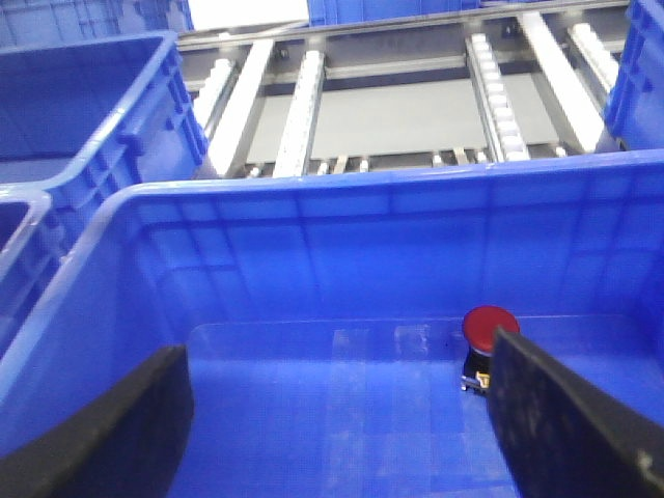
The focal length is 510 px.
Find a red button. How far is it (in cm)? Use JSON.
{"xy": [482, 321], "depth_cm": 36.8}
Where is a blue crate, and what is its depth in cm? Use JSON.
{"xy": [118, 135], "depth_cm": 49.2}
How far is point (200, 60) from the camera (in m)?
1.01
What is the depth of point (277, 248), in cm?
41.6
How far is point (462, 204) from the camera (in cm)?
37.3
